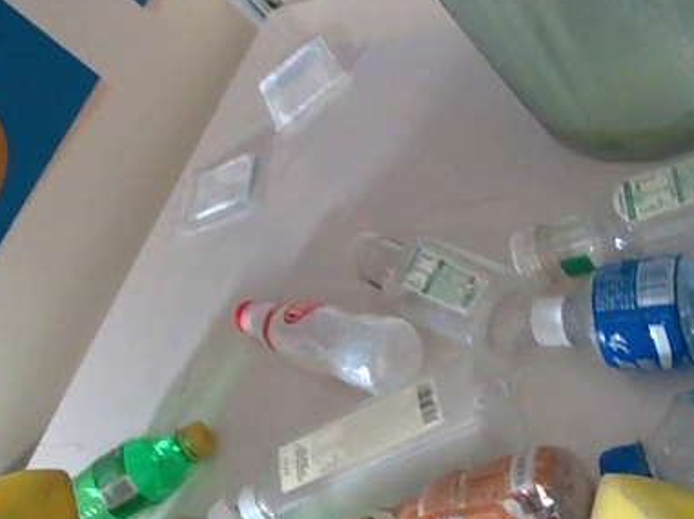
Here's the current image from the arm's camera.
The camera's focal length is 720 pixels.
(1) Which way, left or right in the camera's view, would the brown-labelled bottle at (483, 514) move if kicked on the side turned toward the blue-labelled bottle at (656, 312)? Answer in JSON.
Solution: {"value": "left"}
(2) Suppose the blue-labelled bottle at (656, 312) gets packed so it sits right over the brown-labelled bottle at (483, 514). In the photo, does the blue-labelled bottle at (656, 312) move left or right? Answer in JSON.
Solution: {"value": "left"}
(3) If you crop this photo from the bottom edge upward, is the brown-labelled bottle at (483, 514) the last of the two to be cut away, compared with the blue-labelled bottle at (656, 312)? Answer in JSON.
Solution: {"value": "no"}
(4) Scanning the photo from top to bottom, do you reach the brown-labelled bottle at (483, 514) before the blue-labelled bottle at (656, 312)? Answer in JSON.
Solution: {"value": "no"}
